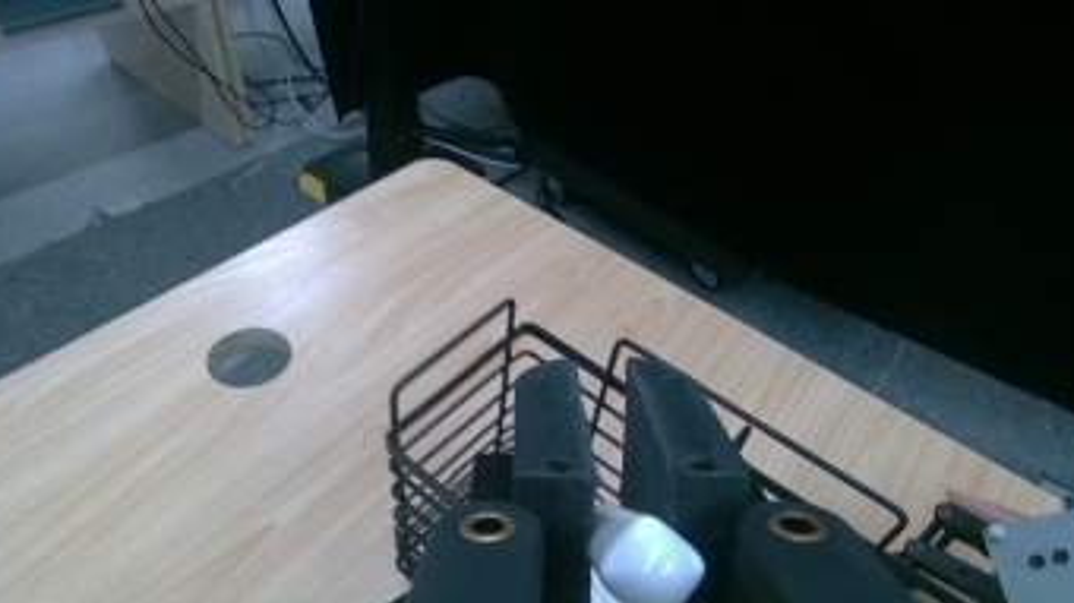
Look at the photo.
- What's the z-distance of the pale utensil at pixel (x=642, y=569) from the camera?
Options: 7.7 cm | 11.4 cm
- 7.7 cm
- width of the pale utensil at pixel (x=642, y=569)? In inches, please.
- 0.5 in
